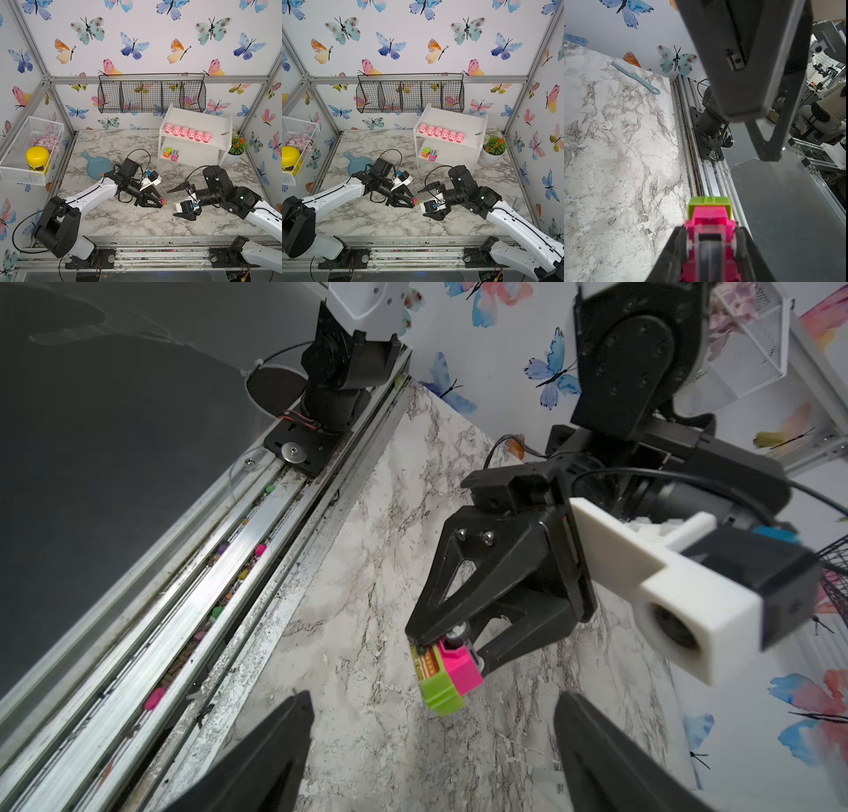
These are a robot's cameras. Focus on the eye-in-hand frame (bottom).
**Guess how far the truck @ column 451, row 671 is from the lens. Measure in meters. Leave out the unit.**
0.135

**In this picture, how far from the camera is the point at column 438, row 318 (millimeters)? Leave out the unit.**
577

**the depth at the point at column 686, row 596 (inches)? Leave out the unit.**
4.0

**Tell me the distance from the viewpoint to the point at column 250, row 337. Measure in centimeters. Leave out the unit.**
42.7

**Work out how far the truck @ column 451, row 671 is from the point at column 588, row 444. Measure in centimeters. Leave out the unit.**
15.1

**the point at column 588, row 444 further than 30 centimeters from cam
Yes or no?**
no

